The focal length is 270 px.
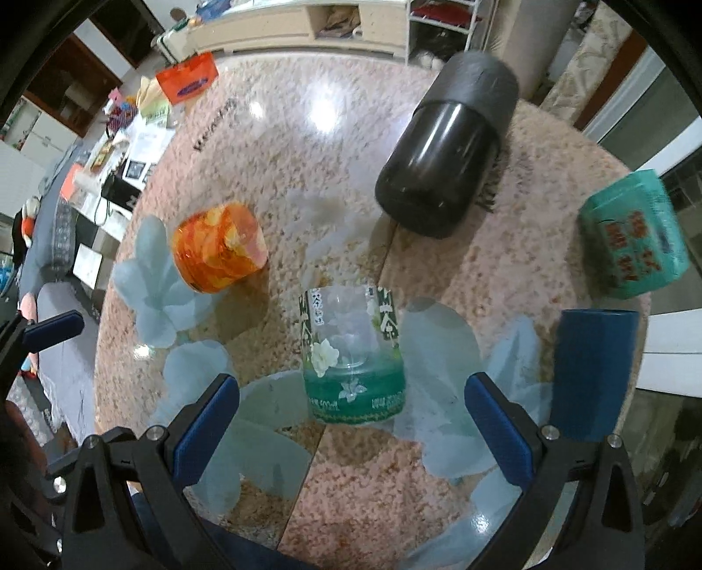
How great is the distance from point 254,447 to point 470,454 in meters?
0.188

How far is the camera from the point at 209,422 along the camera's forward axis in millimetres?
81

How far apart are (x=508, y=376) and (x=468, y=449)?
0.069 m

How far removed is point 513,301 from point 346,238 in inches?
5.80

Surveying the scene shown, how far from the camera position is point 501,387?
187 millimetres

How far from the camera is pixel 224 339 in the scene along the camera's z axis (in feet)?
0.710

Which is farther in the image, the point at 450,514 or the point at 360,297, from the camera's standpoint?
the point at 450,514

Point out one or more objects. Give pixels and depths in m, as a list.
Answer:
- cup (352, 354): 0.142 m

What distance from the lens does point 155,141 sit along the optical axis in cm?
57.2

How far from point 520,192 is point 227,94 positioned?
37.7cm

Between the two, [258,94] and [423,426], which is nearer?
[423,426]

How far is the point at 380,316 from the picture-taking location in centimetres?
15.2

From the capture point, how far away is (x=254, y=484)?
0.198 metres

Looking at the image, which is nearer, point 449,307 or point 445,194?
point 445,194

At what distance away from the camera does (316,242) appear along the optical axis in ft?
0.711

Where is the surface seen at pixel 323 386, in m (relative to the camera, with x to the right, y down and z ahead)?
(-0.016, 0.049, 0.141)

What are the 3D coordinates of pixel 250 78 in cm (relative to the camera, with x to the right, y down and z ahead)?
(-14.0, -30.1, 25.7)

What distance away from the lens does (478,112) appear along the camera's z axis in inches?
5.52
